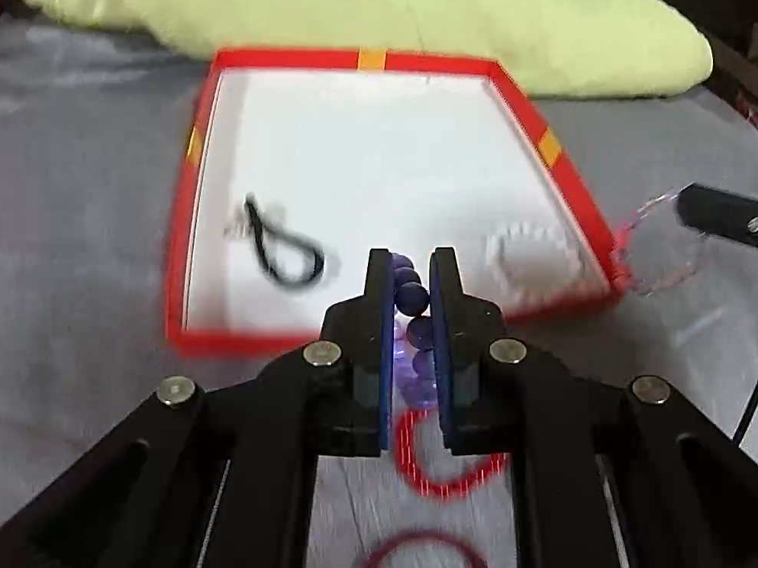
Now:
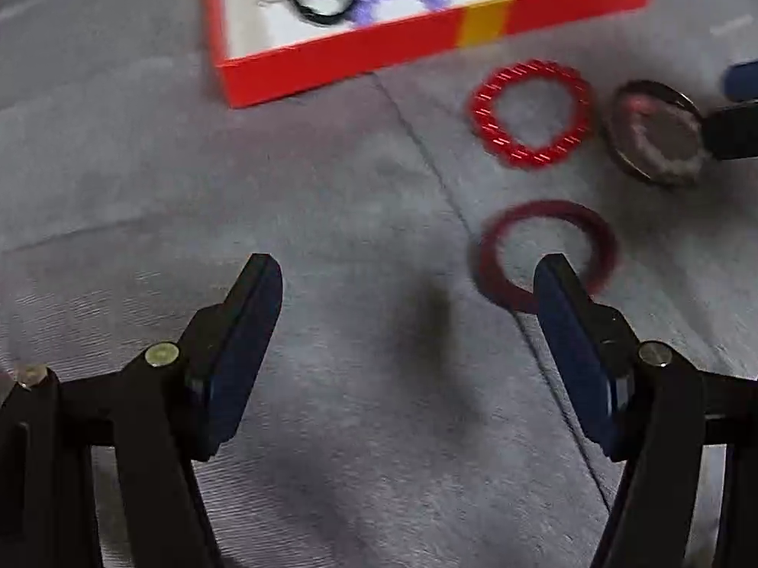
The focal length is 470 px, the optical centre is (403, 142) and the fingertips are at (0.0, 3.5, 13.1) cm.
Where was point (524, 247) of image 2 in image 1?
[408, 567]
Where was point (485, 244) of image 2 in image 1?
[372, 562]
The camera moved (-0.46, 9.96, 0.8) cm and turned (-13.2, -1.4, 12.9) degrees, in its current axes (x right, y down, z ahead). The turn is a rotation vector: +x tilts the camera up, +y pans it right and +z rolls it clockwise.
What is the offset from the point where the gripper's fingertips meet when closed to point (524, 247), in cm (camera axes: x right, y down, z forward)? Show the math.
In image 1: (408, 567)
Lens distortion: too large to triangulate
Depth ≈ 17.2 cm
Right of the camera ≈ 4.6 cm
Down from the camera ≈ 4.0 cm
From the fingertips = (right, down, depth) - fingertips = (4.6, 4.0, 17.2) - (0.0, 3.5, 13.1) = (4.6, 0.5, 4.1) cm
Between the fingers? no
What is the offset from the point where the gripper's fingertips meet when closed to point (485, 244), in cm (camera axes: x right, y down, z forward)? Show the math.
In image 1: (372, 562)
Lens distortion: too large to triangulate
Depth ≈ 17.2 cm
Right of the camera = (x - centre x) × depth / focal length = (485 - 403) × 17.2 / 470 = 3.0 cm
Down from the camera = (y - centre y) × depth / focal length = (244 - 142) × 17.2 / 470 = 3.7 cm
From the fingertips = (right, down, depth) - fingertips = (3.0, 3.7, 17.2) - (0.0, 3.5, 13.1) = (3.0, 0.2, 4.1) cm
Between the fingers? no
